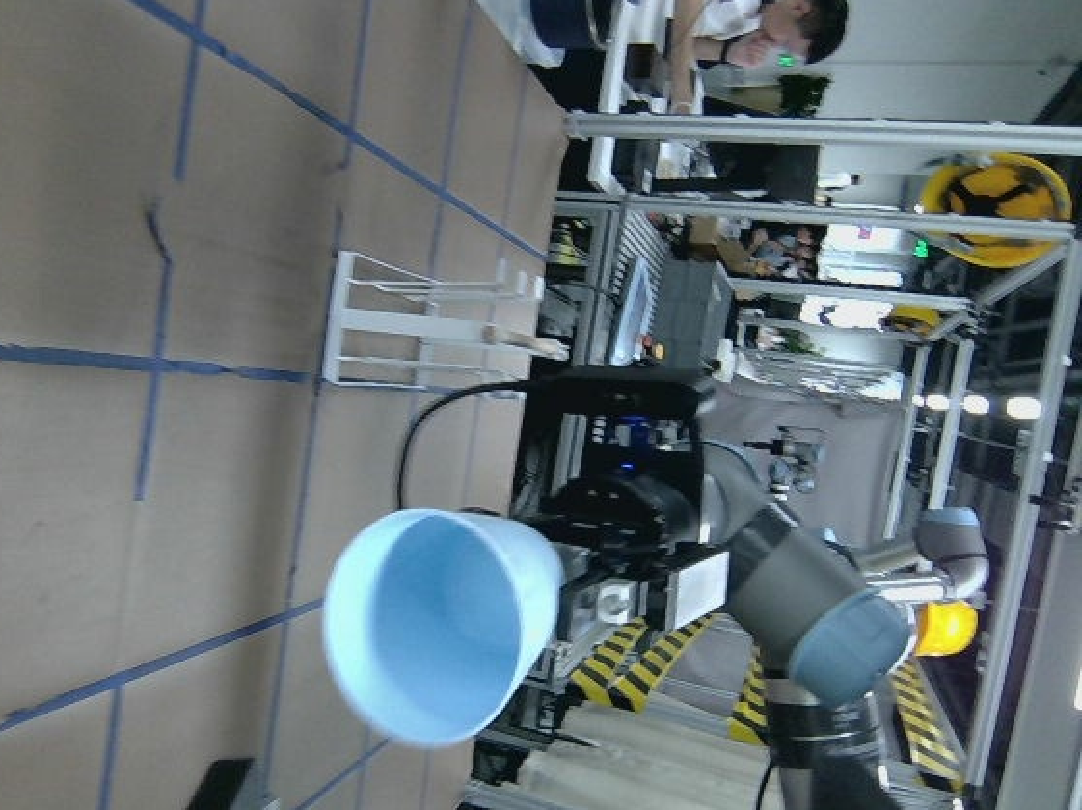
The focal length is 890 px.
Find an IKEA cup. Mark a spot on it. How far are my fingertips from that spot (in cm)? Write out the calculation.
Where the fingertips would meet: at (538, 767), depth ≈ 16.0 cm
IKEA cup: at (440, 606), depth ≈ 35.7 cm
Ahead = object depth − fingertip depth = 35.7 − 16.0 = 19.7 cm
Right of the fingertips ≈ -2.5 cm
Down from the fingertips ≈ 0.7 cm
Straight-line distance = √(ahead² + right² + down²) = √(19.7² + (-2.5)² + 0.7²) = 19.9 cm
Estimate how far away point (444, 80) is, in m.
1.036
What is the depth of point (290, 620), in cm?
90.2
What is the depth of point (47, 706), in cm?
60.8
